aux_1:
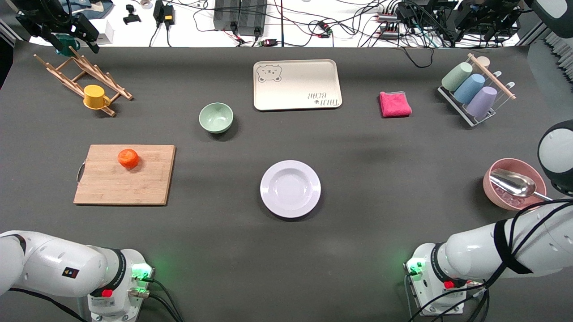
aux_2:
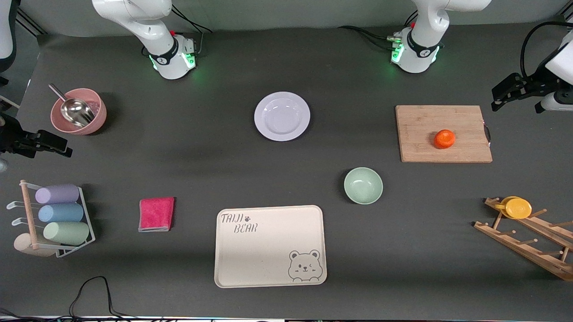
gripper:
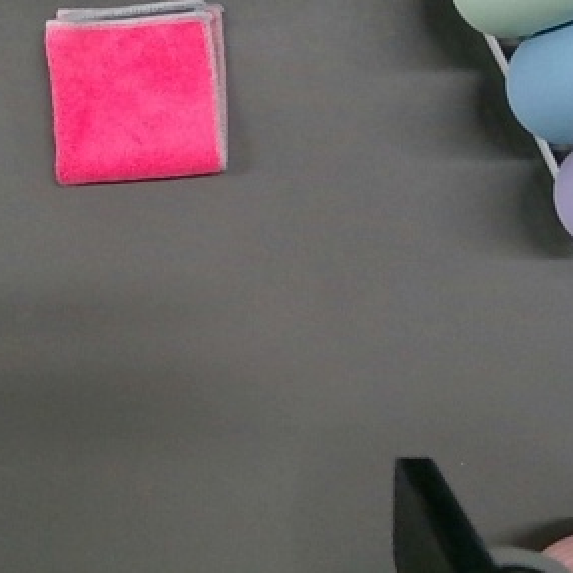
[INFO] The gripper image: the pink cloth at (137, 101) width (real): 12.3 centimeters
